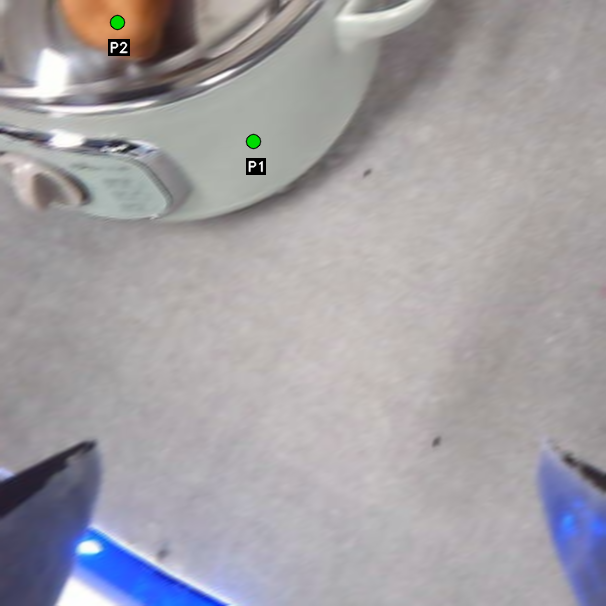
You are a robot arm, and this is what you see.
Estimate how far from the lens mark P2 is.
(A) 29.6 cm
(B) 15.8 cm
A
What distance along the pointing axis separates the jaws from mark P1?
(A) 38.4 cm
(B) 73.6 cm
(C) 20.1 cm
C
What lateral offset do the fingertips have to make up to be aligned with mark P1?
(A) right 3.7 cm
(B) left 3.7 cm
B
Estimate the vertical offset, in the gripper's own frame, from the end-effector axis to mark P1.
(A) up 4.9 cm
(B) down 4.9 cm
A
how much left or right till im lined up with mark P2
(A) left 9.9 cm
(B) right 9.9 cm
A
